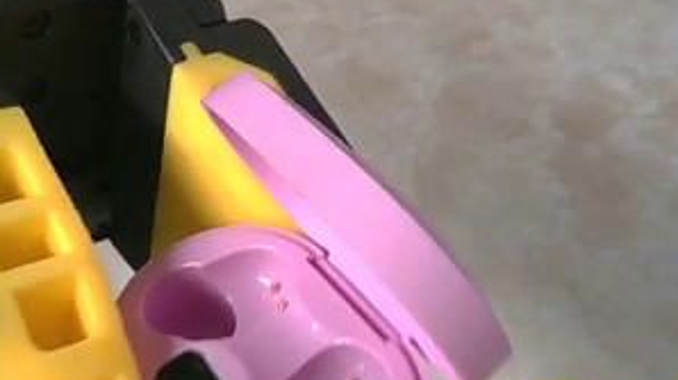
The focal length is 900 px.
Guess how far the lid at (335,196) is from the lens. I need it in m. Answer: 0.119 m
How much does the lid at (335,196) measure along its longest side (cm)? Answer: 5.6 cm
